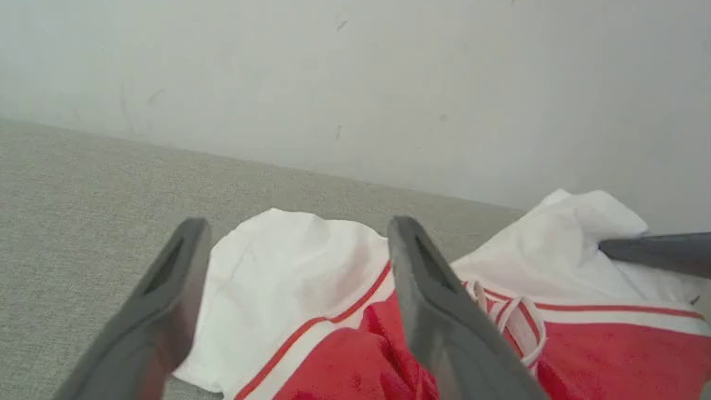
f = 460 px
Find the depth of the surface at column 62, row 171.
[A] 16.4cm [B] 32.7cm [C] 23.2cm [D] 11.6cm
B
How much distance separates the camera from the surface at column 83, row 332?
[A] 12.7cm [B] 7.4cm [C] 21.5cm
C
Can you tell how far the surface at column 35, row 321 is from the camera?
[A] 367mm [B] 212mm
B
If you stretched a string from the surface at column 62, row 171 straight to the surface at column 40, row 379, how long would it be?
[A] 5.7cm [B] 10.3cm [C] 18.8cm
C
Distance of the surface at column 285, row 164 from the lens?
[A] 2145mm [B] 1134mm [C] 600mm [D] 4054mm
C
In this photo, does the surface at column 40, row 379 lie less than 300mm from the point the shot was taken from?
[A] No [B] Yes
B
